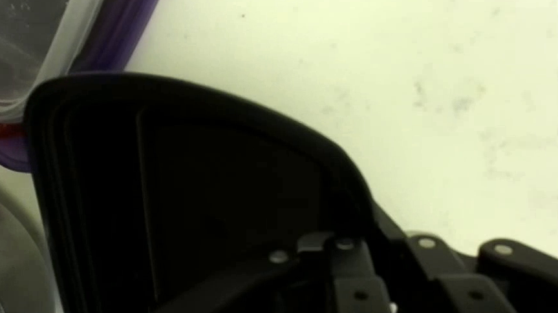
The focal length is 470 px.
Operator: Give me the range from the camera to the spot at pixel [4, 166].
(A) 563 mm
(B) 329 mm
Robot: (B) 329 mm
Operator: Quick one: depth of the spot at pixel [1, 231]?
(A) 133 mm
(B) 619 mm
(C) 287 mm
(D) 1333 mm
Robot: (C) 287 mm
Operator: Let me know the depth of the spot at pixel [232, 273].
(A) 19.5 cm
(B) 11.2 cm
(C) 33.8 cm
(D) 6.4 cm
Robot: (B) 11.2 cm
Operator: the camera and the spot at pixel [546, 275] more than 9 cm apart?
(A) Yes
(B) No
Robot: (A) Yes
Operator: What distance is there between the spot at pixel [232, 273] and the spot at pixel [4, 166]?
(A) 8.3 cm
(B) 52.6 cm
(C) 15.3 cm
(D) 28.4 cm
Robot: (D) 28.4 cm
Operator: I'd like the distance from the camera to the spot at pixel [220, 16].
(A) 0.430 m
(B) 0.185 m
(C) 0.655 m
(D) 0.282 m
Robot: (D) 0.282 m
